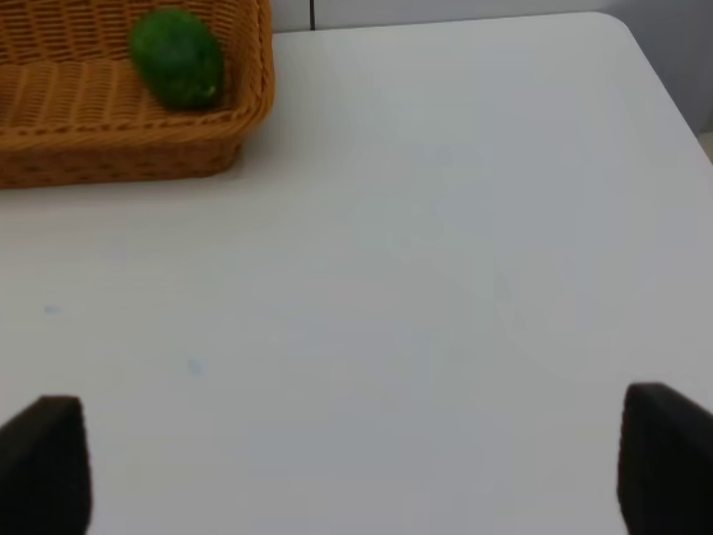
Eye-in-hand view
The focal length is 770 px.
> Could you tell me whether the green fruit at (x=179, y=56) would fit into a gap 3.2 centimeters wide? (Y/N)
N
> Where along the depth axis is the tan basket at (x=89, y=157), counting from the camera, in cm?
51.4 centimeters
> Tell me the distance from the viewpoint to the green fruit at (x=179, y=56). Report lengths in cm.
55.9 centimeters
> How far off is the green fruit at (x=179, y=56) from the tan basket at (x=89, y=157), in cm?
10.3 centimeters
